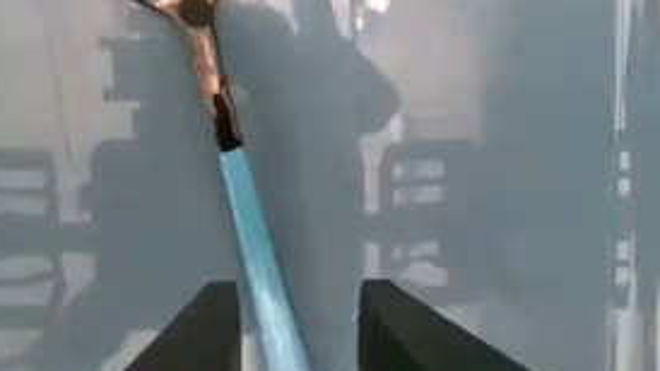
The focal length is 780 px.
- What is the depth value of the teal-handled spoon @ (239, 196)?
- That's 13.1 cm.
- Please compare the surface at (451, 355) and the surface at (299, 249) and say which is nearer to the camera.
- Looks like the surface at (451, 355).
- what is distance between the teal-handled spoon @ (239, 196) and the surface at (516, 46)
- The distance is about 5.4 cm.
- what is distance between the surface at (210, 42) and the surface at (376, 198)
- Approximately 3.9 cm.
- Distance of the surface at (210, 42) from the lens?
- About 12.8 cm from the camera.
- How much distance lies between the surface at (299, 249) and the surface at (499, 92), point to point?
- Roughly 4.4 cm in a straight line.
